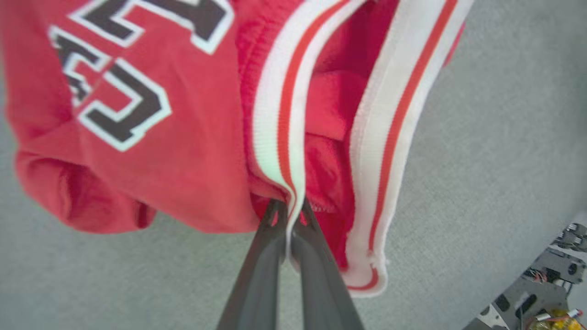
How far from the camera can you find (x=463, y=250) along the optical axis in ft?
0.589

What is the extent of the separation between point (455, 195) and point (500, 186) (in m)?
0.045

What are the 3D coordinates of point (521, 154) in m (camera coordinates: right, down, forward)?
(0.194, -0.004, 0.182)

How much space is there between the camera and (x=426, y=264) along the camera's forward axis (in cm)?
17.5

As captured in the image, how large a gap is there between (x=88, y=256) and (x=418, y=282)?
24.6 centimetres

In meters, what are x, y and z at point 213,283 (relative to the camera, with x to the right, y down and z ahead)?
(-0.056, 0.087, 0.157)

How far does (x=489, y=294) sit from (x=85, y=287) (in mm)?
322

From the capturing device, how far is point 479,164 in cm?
17.6

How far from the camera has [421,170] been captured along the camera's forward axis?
169mm

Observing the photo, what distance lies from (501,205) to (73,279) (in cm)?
33.6

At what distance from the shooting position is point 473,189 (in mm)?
177

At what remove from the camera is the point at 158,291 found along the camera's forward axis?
155 mm

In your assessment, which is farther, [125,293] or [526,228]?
[526,228]

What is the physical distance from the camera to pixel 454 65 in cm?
17.1

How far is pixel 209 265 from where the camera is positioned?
0.157 m

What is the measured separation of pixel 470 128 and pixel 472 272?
0.397 ft

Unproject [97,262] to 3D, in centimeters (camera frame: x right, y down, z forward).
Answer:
(-13.7, 7.2, 15.3)

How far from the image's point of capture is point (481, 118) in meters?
0.174

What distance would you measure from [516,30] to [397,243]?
205mm
